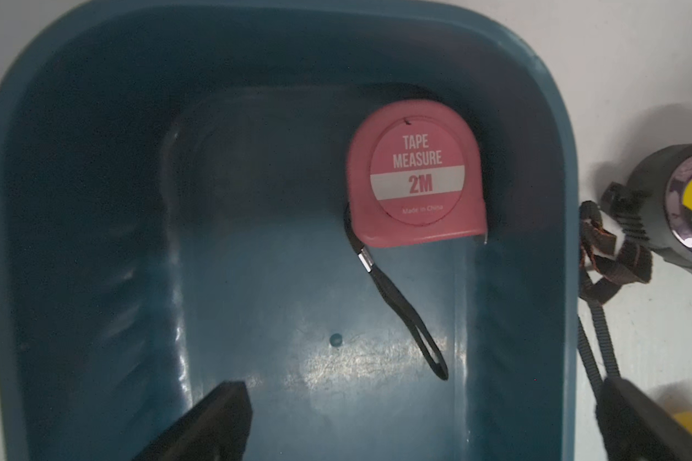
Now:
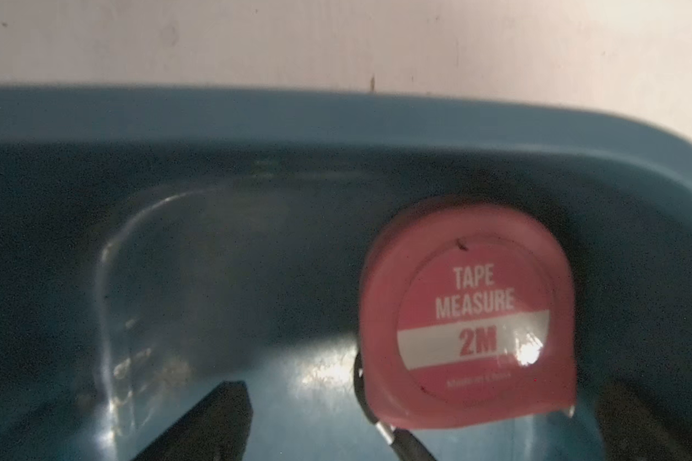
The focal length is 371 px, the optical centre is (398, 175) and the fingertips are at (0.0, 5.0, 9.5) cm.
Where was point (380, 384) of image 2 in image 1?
[361, 214]
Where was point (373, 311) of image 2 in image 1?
[354, 163]
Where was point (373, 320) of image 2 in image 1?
[354, 168]
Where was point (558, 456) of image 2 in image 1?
[484, 286]
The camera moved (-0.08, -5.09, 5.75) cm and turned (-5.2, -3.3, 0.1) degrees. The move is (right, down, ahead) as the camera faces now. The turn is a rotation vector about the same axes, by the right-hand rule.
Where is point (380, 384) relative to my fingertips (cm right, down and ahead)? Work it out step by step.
Same point in image 1: (361, 214)
Lens distortion: small
Without the rotation = (361, 214) rotated by (5.2, 3.3, -0.1) degrees = (383, 180)
Disparity in y = 180 − 384 = -204 px
Pixels from centre = 180 − 175 = 5 px
Depth = (focal length × move down − pixels from centre × move ahead) ÷ disparity = (371 × (-5.09) − 5 × 5.75) ÷ (-204) = (-1888.39 − 28.75) ÷ (-204) = -1917.14 ÷ (-204) = 9.4 cm
Right of the camera ≈ -0.5 cm
Down from the camera ≈ 5.0 cm
Offset = (right, down, depth) − fingertips = (-0.5, 5.0, 9.4) − (0.0, 5.0, 9.5) = (-0.5, 0.0, -0.1) cm
Between the fingers? yes
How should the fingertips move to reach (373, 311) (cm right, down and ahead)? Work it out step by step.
Same point in image 1: (354, 163)
Lens distortion: small
Without the rotation = (354, 163) rotated by (5.2, 3.3, -0.1) degrees = (375, 129)
Disparity in y = 129 − 311 = -182 px
Pixels from centre = 129 − 175 = -46 px
Depth = (focal length × move down − pixels from centre × move ahead) ÷ disparity = (371 × (-5.09) − (-46) × 5.75) ÷ (-182) = (-1888.39 − (-264.5)) ÷ (-182) = -1623.89 ÷ (-182) = 8.9 cm
Right of the camera ≈ -0.6 cm
Down from the camera ≈ 3.1 cm
Offset = (right, down, depth) − fingertips = (-0.6, 3.1, 8.9) − (0.0, 5.0, 9.5) = (-0.6, -1.9, -0.6) cm
Between the fingers? no
